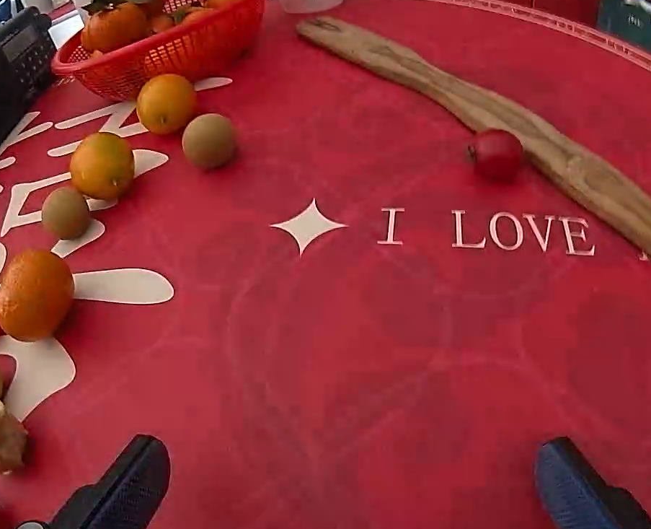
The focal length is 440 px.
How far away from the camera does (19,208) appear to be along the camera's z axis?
0.226 meters

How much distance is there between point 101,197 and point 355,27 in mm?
192

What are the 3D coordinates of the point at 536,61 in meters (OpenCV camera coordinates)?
(0.127, -0.129, 0.234)

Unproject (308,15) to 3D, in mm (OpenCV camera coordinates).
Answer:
(-16, -201, 319)

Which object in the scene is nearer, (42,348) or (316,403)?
(316,403)

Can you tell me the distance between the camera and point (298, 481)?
111 mm

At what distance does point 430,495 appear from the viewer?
0.339 feet

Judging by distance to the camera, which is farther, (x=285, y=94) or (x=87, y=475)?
(x=285, y=94)

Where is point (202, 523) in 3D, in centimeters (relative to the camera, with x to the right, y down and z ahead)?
(-3.6, 7.2, 10.7)

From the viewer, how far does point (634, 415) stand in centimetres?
10.4

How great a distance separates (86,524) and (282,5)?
0.374m

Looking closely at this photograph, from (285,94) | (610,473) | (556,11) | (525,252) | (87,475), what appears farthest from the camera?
(556,11)

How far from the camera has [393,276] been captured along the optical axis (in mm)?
149

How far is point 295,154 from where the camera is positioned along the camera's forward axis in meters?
0.199

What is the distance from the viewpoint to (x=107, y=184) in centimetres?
18.8

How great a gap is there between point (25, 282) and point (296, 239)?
10.5 centimetres

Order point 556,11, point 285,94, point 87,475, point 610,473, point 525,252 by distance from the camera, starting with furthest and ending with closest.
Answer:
point 556,11
point 285,94
point 525,252
point 87,475
point 610,473

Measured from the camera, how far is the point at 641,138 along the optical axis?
18.0 centimetres

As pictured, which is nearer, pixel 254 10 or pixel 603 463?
pixel 603 463

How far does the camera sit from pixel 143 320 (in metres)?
0.155

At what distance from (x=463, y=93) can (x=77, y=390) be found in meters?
0.213

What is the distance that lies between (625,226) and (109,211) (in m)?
0.227
